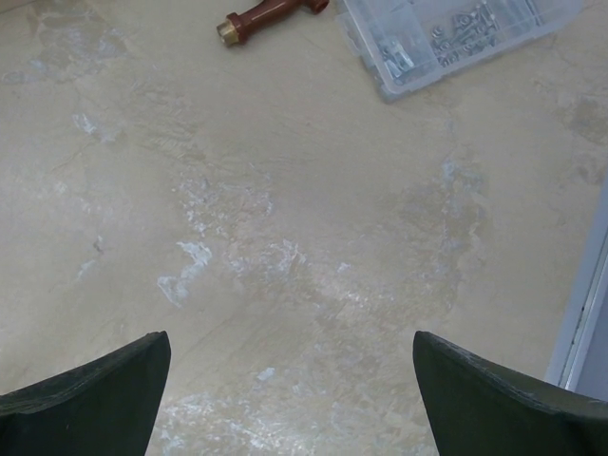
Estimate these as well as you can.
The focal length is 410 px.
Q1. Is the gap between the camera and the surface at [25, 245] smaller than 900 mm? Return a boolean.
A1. True

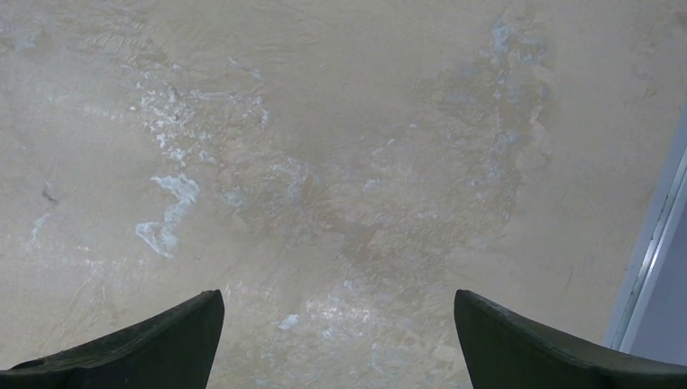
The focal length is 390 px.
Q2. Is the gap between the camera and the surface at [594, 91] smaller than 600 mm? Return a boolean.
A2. True

